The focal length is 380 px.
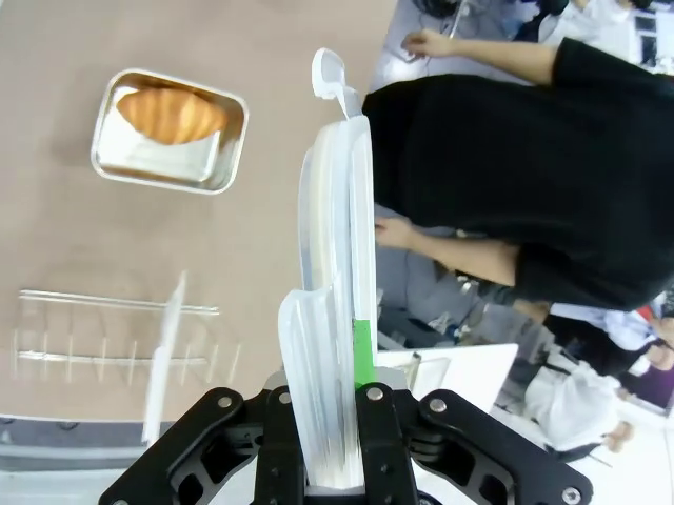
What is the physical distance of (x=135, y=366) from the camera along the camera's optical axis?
19.71 inches

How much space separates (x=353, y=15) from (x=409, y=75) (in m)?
1.418

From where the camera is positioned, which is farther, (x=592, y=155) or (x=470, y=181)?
(x=470, y=181)

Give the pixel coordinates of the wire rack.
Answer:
[117, 337]

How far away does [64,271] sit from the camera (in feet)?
1.321

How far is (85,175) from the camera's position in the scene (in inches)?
15.35

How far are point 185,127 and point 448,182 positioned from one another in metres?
0.485

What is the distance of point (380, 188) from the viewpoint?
2.799 feet

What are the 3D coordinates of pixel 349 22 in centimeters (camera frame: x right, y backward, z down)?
(2.0, -55.7, -39.9)

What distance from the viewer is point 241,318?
60.3cm

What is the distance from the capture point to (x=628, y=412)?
7.209ft

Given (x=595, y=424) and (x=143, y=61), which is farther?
(x=595, y=424)

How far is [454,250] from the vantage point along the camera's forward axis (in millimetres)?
746

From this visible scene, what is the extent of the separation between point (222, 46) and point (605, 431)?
3.209 metres

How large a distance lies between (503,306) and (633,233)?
3.111 meters

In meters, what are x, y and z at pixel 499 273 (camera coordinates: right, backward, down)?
(0.316, -0.700, 0.025)

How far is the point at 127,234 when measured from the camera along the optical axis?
449mm

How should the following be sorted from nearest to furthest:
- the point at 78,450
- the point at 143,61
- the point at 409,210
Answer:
the point at 143,61 < the point at 409,210 < the point at 78,450
